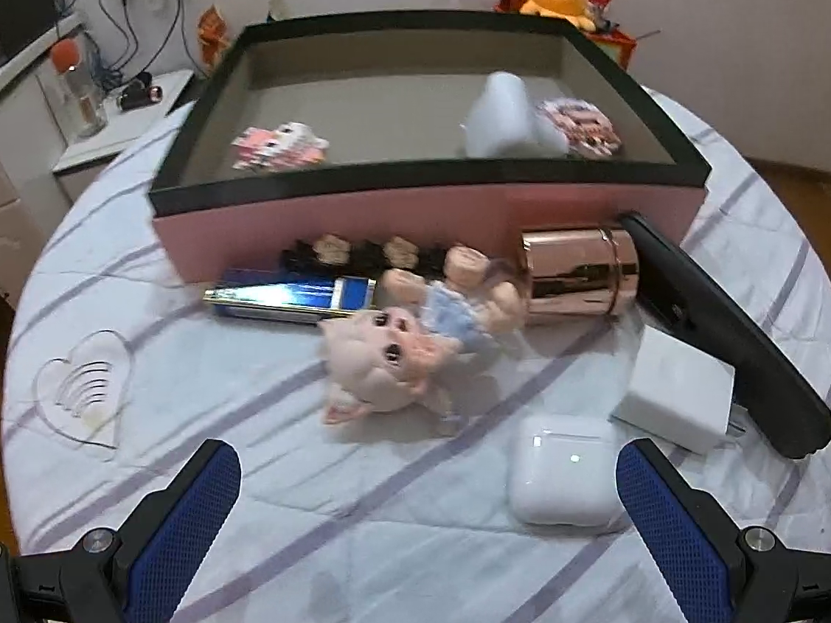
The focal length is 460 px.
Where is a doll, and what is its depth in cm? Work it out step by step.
Pixel: (383, 357)
Edge pixels: (327, 366), (442, 364)
Apparent size = √((442 − 327)² + (366 − 364)²) = 115 px
Real size ≈ 4.2 cm
Distance = focal length × real size / apparent size = 460 × 4.2 / 115 = 16.8 cm
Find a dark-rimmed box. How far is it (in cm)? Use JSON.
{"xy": [388, 84], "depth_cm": 33.5}
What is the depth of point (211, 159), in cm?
24.6
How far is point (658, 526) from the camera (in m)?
0.081
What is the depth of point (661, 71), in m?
1.194
